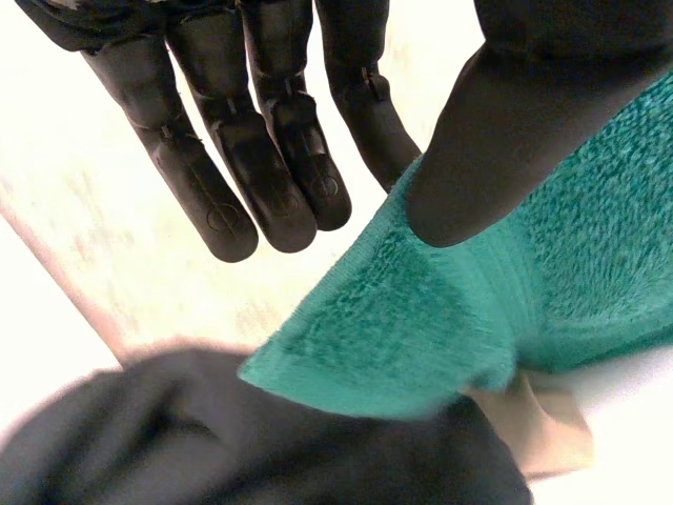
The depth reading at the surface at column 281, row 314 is 26.2 inches.
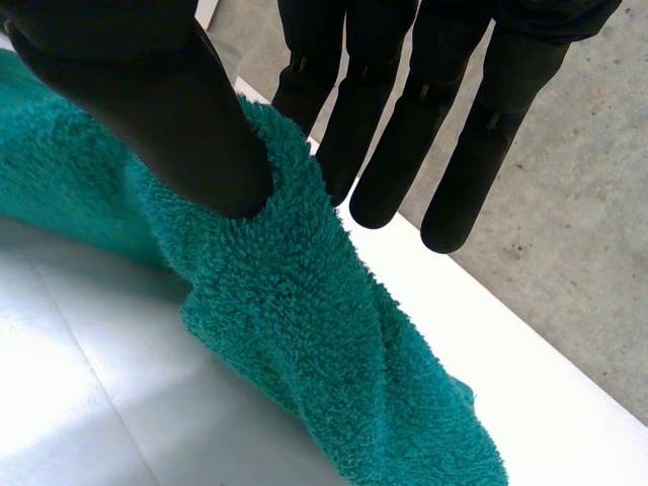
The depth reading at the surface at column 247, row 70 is 32.9 inches.
